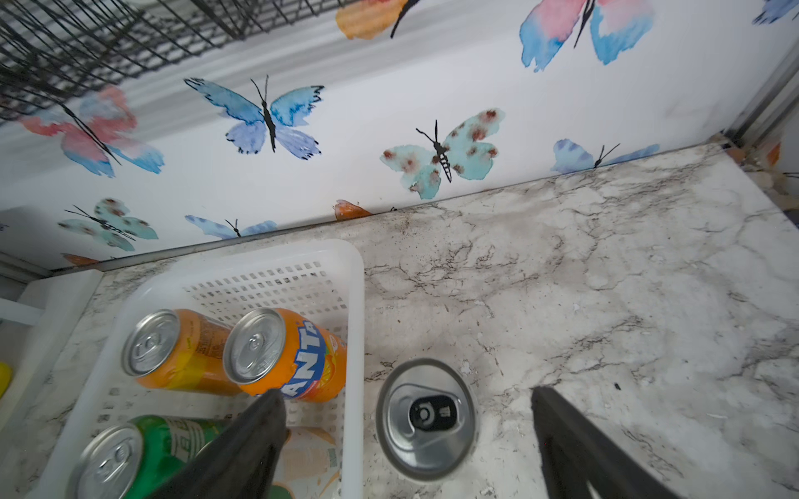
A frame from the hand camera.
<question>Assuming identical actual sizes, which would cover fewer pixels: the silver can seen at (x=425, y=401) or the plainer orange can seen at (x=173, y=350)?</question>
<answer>the plainer orange can</answer>
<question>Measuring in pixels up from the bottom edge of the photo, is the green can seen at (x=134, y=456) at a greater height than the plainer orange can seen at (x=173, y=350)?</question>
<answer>no</answer>
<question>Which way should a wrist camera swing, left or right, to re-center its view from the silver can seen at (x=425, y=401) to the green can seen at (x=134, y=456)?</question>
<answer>left</answer>
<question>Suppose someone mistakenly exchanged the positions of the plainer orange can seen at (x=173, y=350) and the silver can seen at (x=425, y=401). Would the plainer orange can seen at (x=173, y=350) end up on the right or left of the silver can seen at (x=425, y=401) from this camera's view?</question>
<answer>right</answer>
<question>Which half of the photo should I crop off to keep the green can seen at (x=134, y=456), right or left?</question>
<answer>right</answer>
